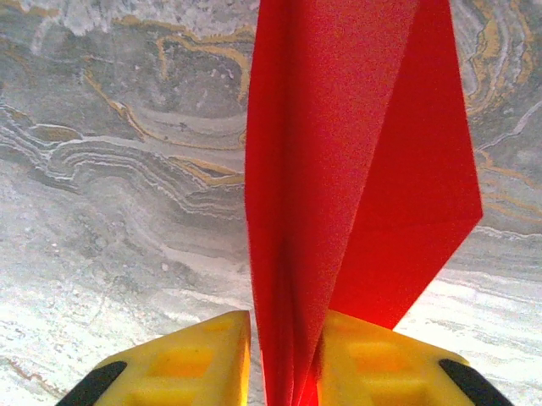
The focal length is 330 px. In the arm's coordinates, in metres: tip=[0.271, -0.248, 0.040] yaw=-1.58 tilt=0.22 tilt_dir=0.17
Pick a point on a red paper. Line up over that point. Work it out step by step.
Red paper: pixel (335, 122)
Spot straight below the gripper: (280, 320)
Gap right in the picture ≈ 0.012 m
Gap up in the picture ≈ 0.056 m
Picture right, in the arm's axes = (cos(yaw), sin(yaw)) = (cos(-1.58), sin(-1.58)) = (-0.009, -1.000)
Picture up, in the arm's axes = (-sin(yaw), cos(yaw)) = (1.000, -0.009)
Move = gap right × picture right + gap up × picture up = 0.012 × (-0.009, -1.000) + 0.056 × (1.000, -0.009) = (0.056, -0.013) m
Goal = tip + move = (0.271, -0.248) + (0.056, -0.013) = (0.327, -0.261) m
Distance to move = √(0.056² + (-0.013)²) = 0.057 m
Lined up before the move (within 0.02 m)? 0.057 ≥ 0.02, so no
